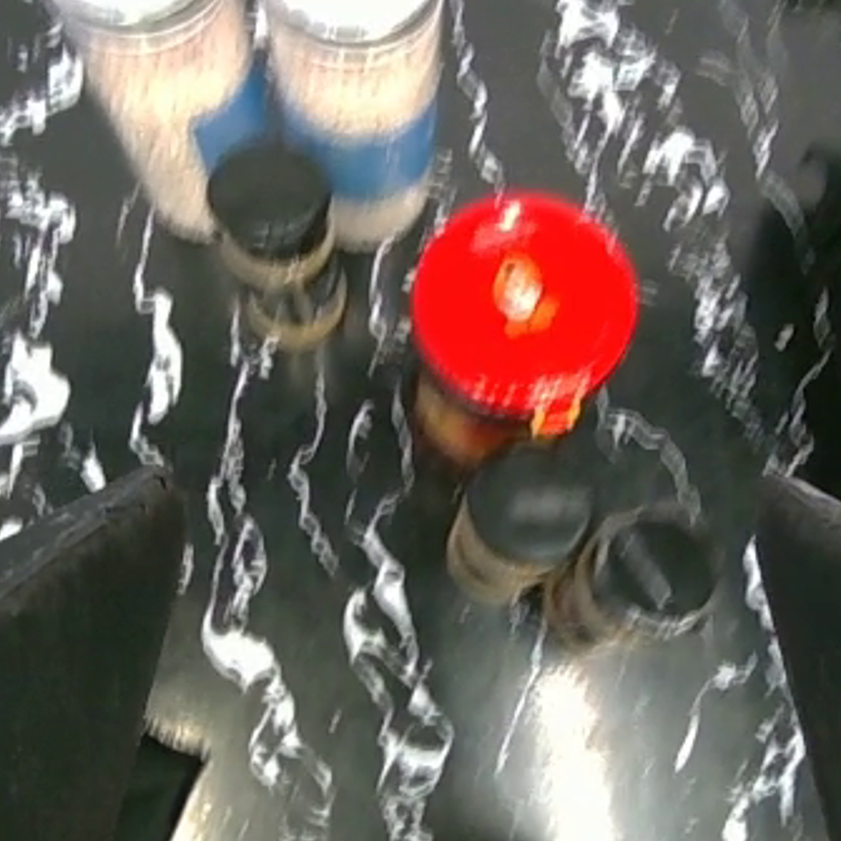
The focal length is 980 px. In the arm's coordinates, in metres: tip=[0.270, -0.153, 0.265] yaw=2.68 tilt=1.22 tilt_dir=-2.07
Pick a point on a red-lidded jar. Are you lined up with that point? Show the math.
Red-lidded jar: pixel (523, 294)
Going straight down, the gripper lands at: (417, 639)
Gap right in the image ≈ 0.023 m
Gap up in the image ≈ 0.086 m
Image right, in the arm's axes = (cos(yaw), sin(yaw)) = (cos(2.68), sin(2.68)) = (-0.895, 0.445)
Image up, in the arm's axes = (-sin(yaw), cos(yaw)) = (-0.445, -0.895)
Move = gap right * image right + gap up * image up = 0.023 * (-0.895, 0.445) + 0.086 * (-0.445, -0.895) = (-0.059, -0.067) m
Target = tip + move = (0.270, -0.153) + (-0.059, -0.067) = (0.211, -0.220) m
Distance to move = sqrt((-0.059)^2 + (-0.067)^2) = 0.089 m
Lined up (within 0.02 m)? 0.089 >= 0.02, so no
